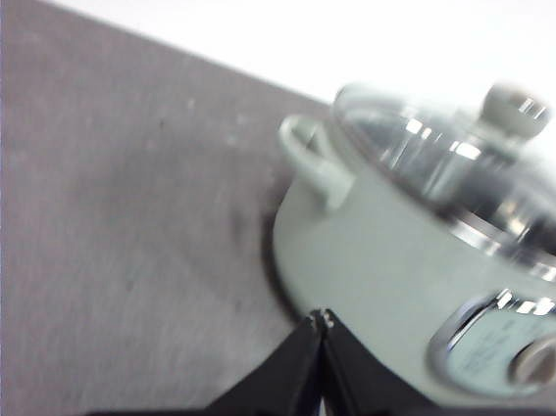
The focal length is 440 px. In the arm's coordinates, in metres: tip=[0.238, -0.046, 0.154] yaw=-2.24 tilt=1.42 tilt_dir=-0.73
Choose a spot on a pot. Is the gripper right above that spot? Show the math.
Pot: at (424, 226)
Going straight down, the gripper lands: below the image
Offset right in the image ≈ 0.063 m
Offset up in the image ≈ 0.111 m
Image right, in the arm's axes = (cos(yaw), sin(yaw)) = (cos(-2.24), sin(-2.24)) = (-0.620, -0.784)
Image up, in the arm's axes = (-sin(yaw), cos(yaw)) = (0.784, -0.620)
Move = offset right × image right + offset up × image up = 0.063 × (-0.620, -0.784) + 0.111 × (0.784, -0.620) = (0.048, -0.118) m
Goal = tip + move = (0.238, -0.046) + (0.048, -0.118) = (0.286, -0.164) m
Length of the move = √(0.048² + (-0.118)²) = 0.127 m
Lined up (within 0.02 m)? 0.127 ≥ 0.02, so no
